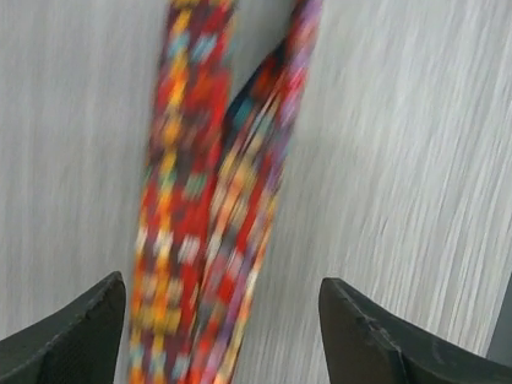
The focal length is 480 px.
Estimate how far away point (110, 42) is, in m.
0.207
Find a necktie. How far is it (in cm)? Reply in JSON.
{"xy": [216, 153], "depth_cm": 20.2}
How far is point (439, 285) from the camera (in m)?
0.223
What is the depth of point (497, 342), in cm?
22.8
